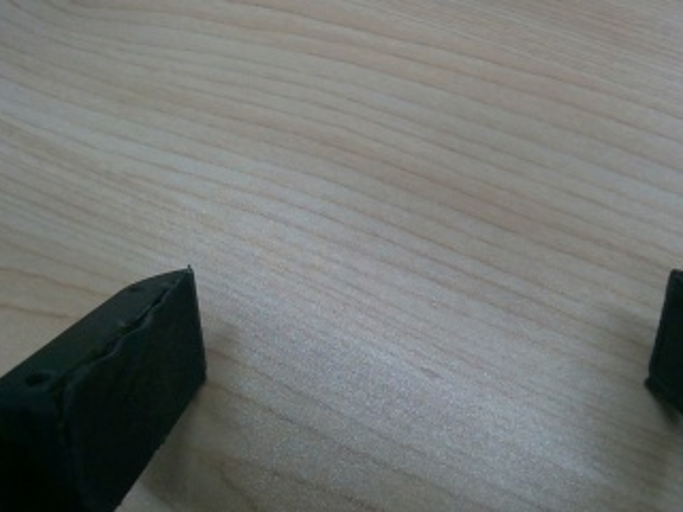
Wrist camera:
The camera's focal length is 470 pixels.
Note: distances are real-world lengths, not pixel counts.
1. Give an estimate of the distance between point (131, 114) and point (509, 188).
Approx. 4.2 inches.
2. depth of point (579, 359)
Approx. 3.7 inches.
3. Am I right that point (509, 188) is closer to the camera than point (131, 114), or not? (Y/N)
Y.
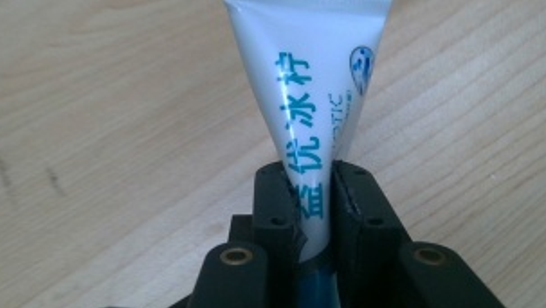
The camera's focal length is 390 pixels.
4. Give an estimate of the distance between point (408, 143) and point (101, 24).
Approx. 6.2 inches.
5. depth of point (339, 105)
Approx. 3.6 inches.
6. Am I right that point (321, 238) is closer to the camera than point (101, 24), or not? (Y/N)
Y.
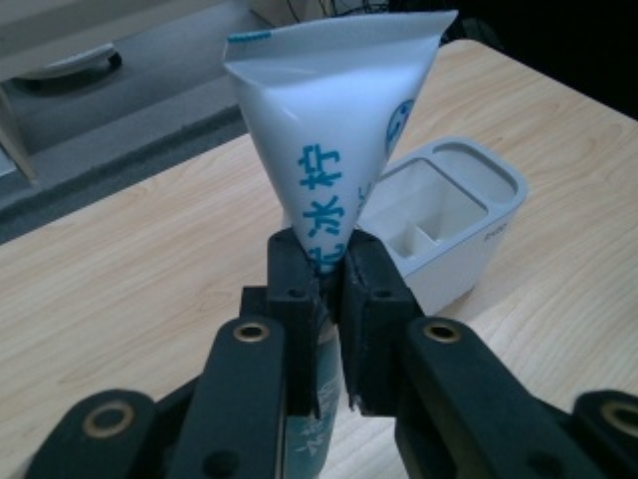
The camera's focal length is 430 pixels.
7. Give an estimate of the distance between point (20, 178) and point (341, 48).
Approx. 61.0 inches.
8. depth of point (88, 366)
Approx. 13.3 inches.
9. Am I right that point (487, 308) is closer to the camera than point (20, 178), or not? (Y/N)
Y.
